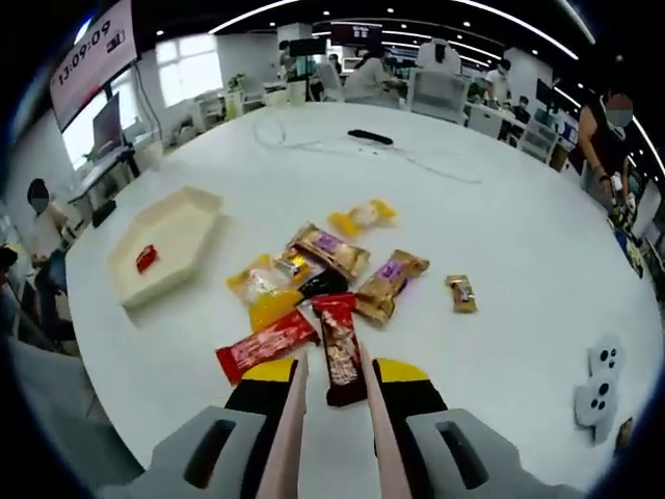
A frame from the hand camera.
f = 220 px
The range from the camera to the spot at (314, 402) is 139 mm.
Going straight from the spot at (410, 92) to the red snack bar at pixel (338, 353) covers 1792 mm.
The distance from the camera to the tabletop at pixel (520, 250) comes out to 237 mm.
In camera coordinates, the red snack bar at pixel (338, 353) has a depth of 153 mm.
